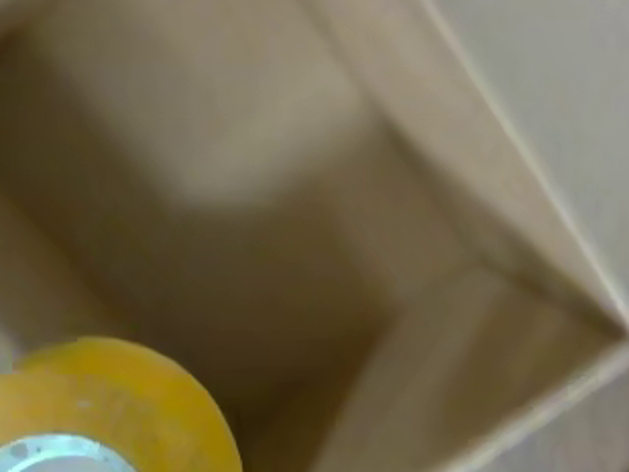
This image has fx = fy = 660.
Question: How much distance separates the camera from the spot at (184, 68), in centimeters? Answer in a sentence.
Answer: The spot at (184, 68) sits about 25.1 cm away.

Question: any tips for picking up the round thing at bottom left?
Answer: Grip the outer rim gently from opposite sides.

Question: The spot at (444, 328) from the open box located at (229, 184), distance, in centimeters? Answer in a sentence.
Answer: They're about 10.0 cm apart.

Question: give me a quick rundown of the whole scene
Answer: The camera is looking down into an open brown box that fills most of the view and looks empty in the visible part. A round yellow-orange object with a pale ring in its middle is partly cut off at the bottom left. Grey surfaces show outside the box on the right, and the image is fairly blurry.

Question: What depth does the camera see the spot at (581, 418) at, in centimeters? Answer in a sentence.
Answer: It's roughly 31.5 cm from the lens.

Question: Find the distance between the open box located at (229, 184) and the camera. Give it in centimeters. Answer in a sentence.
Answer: It's roughly 26.3 cm from the lens.

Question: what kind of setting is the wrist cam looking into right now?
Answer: Inside of an open brown box

